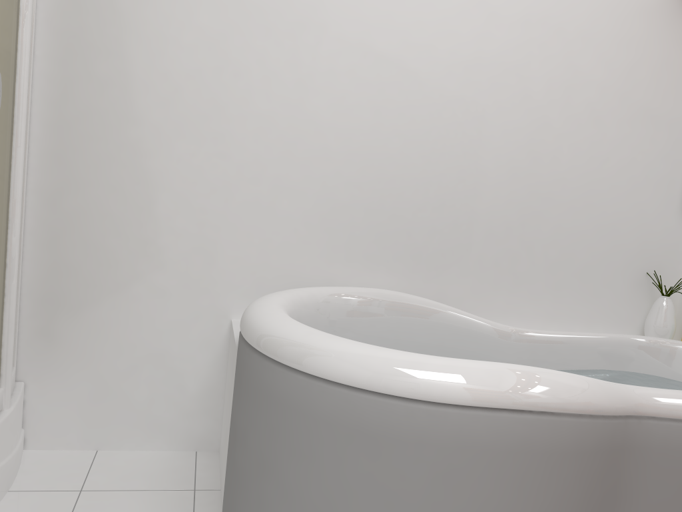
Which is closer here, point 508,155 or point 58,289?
point 58,289

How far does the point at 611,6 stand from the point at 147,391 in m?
2.22

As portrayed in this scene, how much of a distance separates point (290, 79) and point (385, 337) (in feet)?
3.09

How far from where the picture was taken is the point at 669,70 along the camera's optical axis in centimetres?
234

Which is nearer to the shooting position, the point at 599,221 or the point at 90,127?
the point at 90,127

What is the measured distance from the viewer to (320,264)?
2125 mm

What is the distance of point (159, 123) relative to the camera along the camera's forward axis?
1946 millimetres

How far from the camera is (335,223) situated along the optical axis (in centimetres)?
212

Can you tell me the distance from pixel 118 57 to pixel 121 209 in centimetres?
49

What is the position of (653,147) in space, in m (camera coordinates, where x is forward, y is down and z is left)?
(2.36, -0.44, -1.25)

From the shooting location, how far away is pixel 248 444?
1.41 meters

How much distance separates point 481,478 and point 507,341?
916mm

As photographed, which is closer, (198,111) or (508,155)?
(198,111)

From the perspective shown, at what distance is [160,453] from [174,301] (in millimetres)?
541

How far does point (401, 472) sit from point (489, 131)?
4.67 feet

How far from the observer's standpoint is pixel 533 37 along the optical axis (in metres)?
2.19

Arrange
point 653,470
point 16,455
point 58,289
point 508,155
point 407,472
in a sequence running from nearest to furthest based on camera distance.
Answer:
point 407,472, point 653,470, point 16,455, point 58,289, point 508,155

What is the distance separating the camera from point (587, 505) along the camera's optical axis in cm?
133

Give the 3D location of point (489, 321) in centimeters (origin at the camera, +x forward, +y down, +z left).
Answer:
(206, 23, -52)

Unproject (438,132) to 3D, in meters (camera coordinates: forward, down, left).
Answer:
(2.16, -0.45, -0.36)

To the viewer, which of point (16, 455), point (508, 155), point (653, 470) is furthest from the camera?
point (508, 155)

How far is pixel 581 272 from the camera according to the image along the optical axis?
2.37 metres

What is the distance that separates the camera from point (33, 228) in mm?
1904
